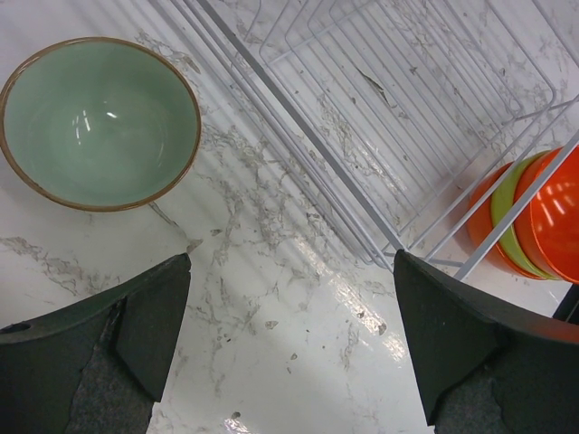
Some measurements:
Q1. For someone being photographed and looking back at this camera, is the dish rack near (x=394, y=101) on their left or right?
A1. Left

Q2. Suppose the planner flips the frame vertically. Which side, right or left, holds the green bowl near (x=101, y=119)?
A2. Left

